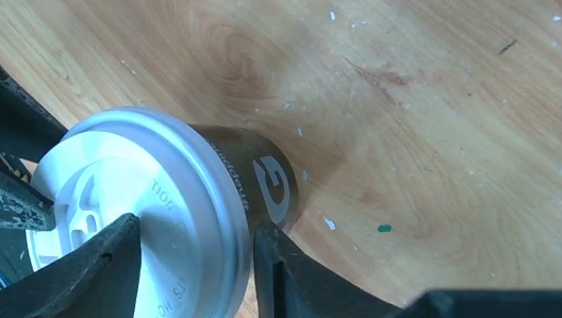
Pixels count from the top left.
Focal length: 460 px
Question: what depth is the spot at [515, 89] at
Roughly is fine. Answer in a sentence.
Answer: The image puts the spot at [515, 89] at a depth of 19cm.

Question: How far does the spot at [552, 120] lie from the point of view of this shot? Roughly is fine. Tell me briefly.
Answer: The spot at [552, 120] is at a depth of 19cm.

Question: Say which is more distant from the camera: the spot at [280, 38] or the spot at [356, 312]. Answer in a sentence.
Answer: Between the spot at [280, 38] and the spot at [356, 312], the object deeper in the scene is the spot at [280, 38].

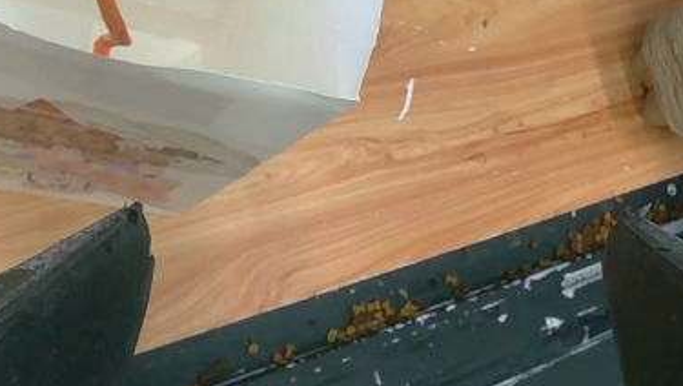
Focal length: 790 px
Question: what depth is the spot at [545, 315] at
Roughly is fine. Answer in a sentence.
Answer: The image puts the spot at [545, 315] at a depth of 58cm.

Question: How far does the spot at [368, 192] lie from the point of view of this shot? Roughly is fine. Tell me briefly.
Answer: The spot at [368, 192] is at a depth of 53cm.

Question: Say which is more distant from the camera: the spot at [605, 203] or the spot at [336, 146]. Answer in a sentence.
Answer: Between the spot at [605, 203] and the spot at [336, 146], the object deeper in the scene is the spot at [605, 203].

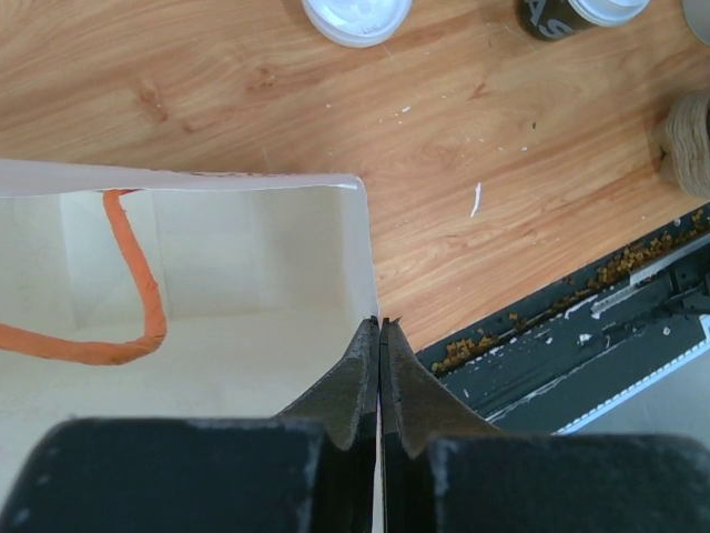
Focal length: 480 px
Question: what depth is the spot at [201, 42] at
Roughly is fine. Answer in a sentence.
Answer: The image puts the spot at [201, 42] at a depth of 39cm.

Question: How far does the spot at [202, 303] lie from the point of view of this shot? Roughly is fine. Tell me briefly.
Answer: The spot at [202, 303] is at a depth of 37cm.

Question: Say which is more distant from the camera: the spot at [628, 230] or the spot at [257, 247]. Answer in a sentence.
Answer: Between the spot at [628, 230] and the spot at [257, 247], the object deeper in the scene is the spot at [628, 230].

